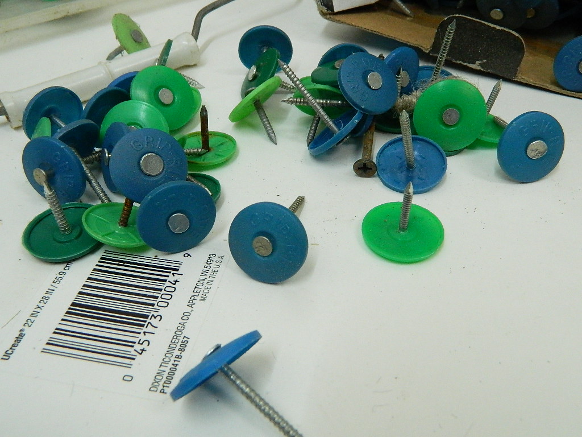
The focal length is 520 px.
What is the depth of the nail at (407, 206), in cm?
16.0
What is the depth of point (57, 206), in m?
0.161
